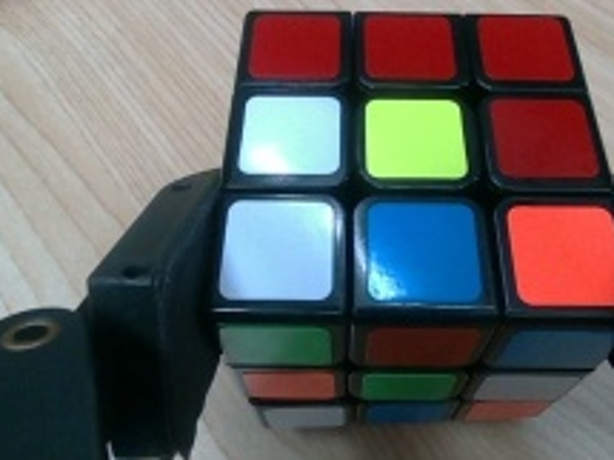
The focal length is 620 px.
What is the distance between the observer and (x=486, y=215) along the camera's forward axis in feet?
0.248

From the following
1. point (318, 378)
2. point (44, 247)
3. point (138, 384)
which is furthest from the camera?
point (44, 247)

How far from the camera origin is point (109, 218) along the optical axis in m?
0.163

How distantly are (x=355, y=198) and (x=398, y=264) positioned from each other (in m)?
0.010

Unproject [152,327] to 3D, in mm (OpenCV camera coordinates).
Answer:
(-15, 9, 63)

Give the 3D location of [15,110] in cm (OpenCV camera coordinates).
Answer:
(-8.4, -3.5, 18.3)

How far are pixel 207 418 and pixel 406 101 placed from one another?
8.6 centimetres

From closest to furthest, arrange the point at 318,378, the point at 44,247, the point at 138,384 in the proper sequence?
the point at 138,384 < the point at 318,378 < the point at 44,247

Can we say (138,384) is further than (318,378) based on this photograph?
No

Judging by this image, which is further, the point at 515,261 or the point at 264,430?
the point at 264,430

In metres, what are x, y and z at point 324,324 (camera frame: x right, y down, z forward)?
(0.002, 0.011, 0.071)

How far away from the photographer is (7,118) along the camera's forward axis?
0.182 m

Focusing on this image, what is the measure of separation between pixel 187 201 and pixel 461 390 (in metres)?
0.049

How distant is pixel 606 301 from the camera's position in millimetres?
70

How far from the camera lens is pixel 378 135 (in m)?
0.080

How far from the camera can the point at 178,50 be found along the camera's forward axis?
0.618 feet

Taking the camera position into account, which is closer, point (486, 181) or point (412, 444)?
point (486, 181)

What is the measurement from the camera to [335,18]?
91 mm

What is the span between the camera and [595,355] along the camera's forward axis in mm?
78

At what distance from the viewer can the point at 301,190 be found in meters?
0.077

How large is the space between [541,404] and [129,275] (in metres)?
0.070
